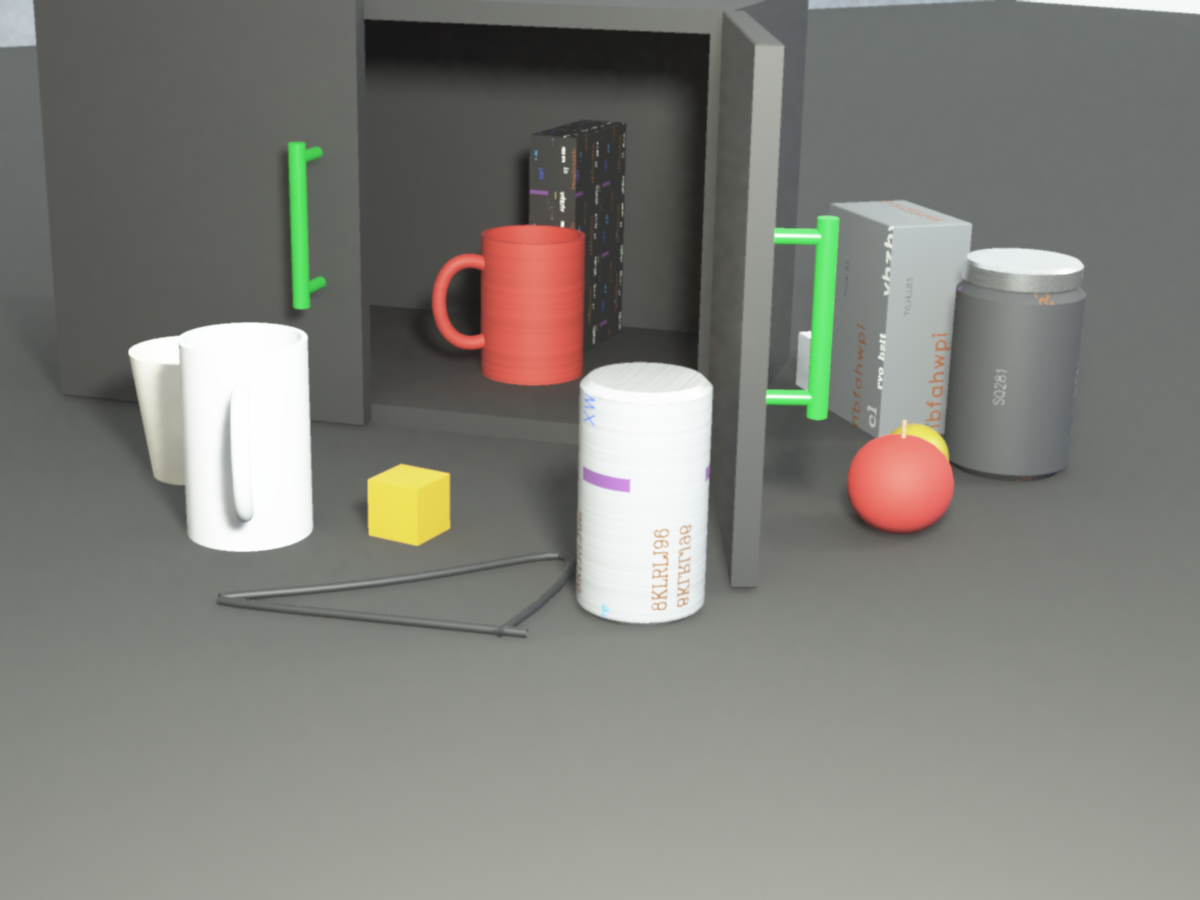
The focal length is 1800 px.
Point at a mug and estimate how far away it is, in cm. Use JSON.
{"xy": [246, 435], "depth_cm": 94.3}
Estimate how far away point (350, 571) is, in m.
0.97
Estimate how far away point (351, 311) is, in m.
1.20
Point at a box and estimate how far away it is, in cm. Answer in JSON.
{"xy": [588, 206], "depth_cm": 134.0}
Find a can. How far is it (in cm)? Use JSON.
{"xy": [643, 493], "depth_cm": 88.1}
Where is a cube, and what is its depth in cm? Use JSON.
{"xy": [409, 504], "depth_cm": 100.5}
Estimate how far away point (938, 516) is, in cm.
102.9
